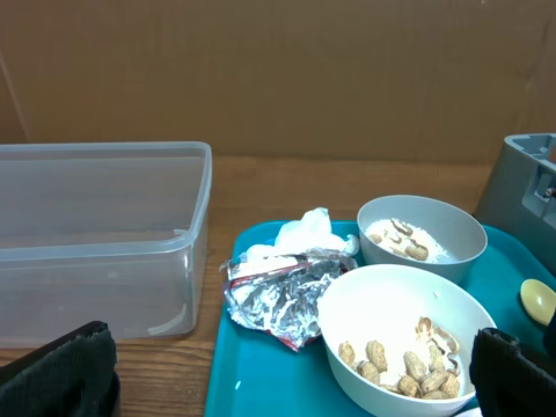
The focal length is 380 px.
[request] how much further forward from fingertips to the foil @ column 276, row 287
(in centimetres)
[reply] 17.7
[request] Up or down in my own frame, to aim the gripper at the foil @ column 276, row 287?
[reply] down
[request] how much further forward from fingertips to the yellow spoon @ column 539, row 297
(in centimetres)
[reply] 19.0
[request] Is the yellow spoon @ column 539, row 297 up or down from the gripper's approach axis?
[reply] down
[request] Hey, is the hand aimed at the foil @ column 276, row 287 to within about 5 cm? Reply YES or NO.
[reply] NO.
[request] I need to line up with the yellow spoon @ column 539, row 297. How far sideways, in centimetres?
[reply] 21.5 to the right
